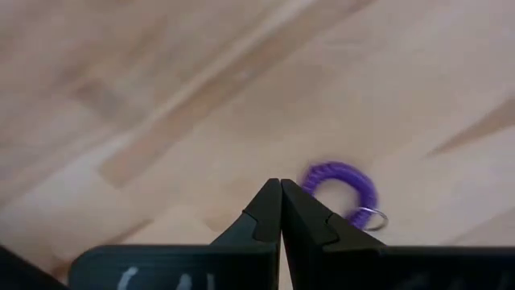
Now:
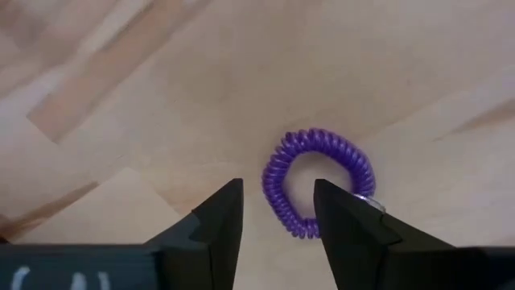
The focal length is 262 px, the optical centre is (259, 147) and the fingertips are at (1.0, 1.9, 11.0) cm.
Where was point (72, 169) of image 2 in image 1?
[130, 210]
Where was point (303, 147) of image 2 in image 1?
[326, 176]
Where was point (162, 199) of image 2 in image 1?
[207, 227]
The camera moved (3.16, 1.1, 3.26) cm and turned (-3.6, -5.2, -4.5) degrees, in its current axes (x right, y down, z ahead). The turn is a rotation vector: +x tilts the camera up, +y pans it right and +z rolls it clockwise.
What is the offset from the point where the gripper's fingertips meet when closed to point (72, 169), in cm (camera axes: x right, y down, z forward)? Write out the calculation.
Same point in image 1: (130, 210)
Lens distortion: small
Corrected for the turn = (130, 210) rotated by (3.6, 5.2, 4.5) degrees = (156, 182)
Disparity in x = 156 - 72 = 84 px
Pixels from centre = 156 - 259 = -103 px
Depth = (focal length * move right - pixels from centre * move ahead) / disparity = (262 * 3.16 - (-103) * 3.26) / 84 = (827.92 - (-335.78)) / 84 = 1163.7 / 84 = 13.9 cm
Right of the camera ≈ -10.1 cm
Down from the camera ≈ 1.2 cm
Offset = (right, down, depth) - fingertips = (-10.1, 1.2, 13.9) - (1.0, 1.9, 11.0) = (-11.1, -0.7, 2.9) cm
Is that point where the fingertips would close? no
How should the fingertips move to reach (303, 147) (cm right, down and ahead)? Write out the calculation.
Same point in image 1: (326, 176)
Lens distortion: small
Corrected for the turn = (326, 176) rotated by (3.6, 5.2, 4.5) degrees = (350, 166)
Disparity in x = 350 - 303 = 47 px
Pixels from centre = 350 - 259 = 91 px
Depth = (focal length * move right - pixels from centre * move ahead) / disparity = (262 * 3.16 - 91 * 3.26) / 47 = (827.92 - 296.66) / 47 = 531.26 / 47 = 11.3 cm
Right of the camera = (x - centre x) * depth / focal length = (303 - 259) * 11.3 / 262 = 1.9 cm
Down from the camera = (y - centre y) * depth / focal length = (147 - 147) * 11.3 / 262 = 0.0 cm
Offset = (right, down, depth) - fingertips = (1.9, 0.0, 11.3) - (1.0, 1.9, 11.0) = (0.9, -1.9, 0.3) cm
Is that point where the fingertips would close? maybe
